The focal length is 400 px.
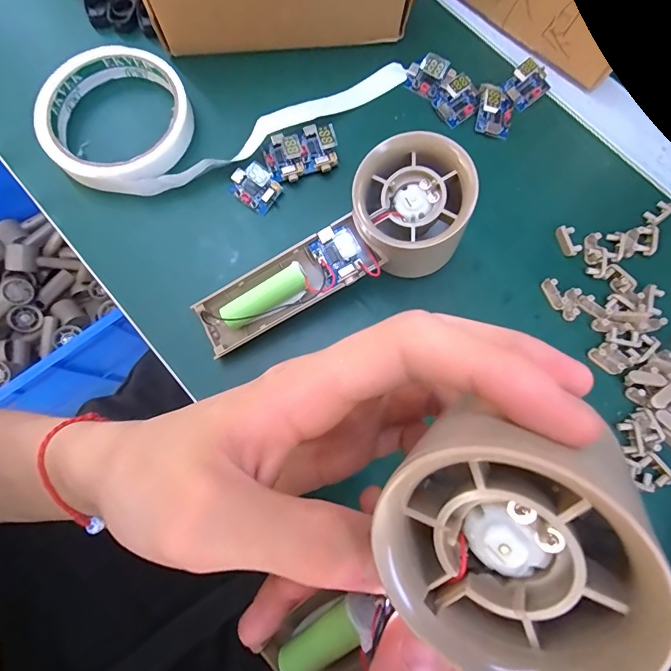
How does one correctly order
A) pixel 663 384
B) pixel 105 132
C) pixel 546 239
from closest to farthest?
pixel 663 384 → pixel 546 239 → pixel 105 132

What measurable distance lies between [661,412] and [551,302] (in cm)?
8.1

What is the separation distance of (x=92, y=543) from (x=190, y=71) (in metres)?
0.36

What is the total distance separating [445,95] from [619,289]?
165 mm

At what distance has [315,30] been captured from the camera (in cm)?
26.3

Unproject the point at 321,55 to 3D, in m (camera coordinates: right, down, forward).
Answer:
(-0.010, -0.191, 0.273)

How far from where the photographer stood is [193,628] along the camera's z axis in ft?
1.00

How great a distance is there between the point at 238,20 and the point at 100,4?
11.0cm

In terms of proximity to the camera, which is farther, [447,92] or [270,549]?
[447,92]

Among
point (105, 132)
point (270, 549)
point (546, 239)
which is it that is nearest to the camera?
point (270, 549)

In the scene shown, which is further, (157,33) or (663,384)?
(157,33)

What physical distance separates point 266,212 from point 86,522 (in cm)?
19.0

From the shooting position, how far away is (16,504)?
0.681 ft

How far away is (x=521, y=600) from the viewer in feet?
0.30

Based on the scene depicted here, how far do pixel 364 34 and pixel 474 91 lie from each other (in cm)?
8.3

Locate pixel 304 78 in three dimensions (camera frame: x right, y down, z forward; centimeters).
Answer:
(-2.0, -17.1, 26.6)

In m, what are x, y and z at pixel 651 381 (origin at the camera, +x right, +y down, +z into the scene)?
(0.173, 0.025, 0.219)

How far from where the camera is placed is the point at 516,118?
10.46 inches

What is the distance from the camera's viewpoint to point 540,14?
0.829 ft

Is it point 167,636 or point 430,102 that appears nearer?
point 430,102

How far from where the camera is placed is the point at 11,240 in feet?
2.73

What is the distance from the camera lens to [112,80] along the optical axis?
270 mm

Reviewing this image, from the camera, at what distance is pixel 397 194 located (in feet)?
0.67
